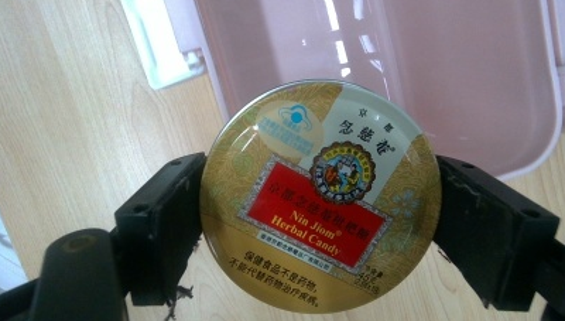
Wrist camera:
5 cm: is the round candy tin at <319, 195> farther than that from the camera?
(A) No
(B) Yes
B
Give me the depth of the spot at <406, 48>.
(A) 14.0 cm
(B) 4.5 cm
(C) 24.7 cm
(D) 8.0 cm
C
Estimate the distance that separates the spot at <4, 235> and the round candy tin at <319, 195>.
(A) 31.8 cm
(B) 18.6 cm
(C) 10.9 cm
A
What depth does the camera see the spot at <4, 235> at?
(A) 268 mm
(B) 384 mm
A
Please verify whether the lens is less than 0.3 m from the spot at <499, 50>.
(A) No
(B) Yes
B
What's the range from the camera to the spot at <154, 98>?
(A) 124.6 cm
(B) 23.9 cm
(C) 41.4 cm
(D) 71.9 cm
B
